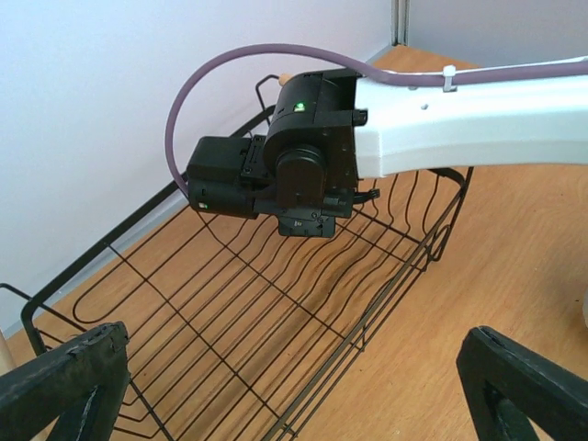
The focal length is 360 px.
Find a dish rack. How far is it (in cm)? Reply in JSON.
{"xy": [248, 319], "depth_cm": 50.0}
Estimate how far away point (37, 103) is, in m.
0.456
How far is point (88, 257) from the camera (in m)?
0.449
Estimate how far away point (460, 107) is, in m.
0.211
